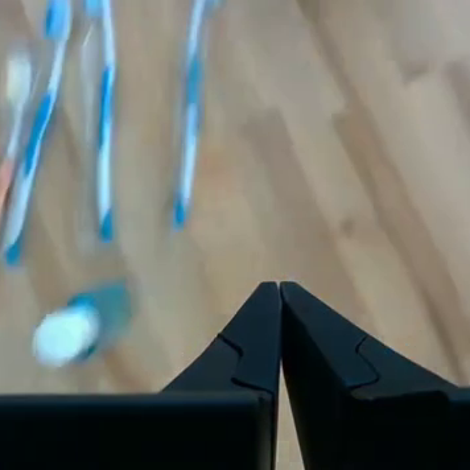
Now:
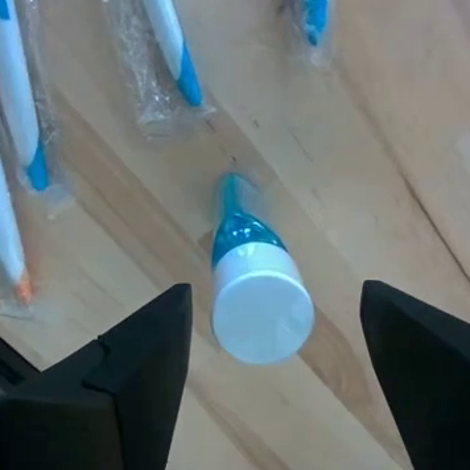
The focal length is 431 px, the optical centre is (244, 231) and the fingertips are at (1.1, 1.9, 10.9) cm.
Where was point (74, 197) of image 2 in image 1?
[28, 277]
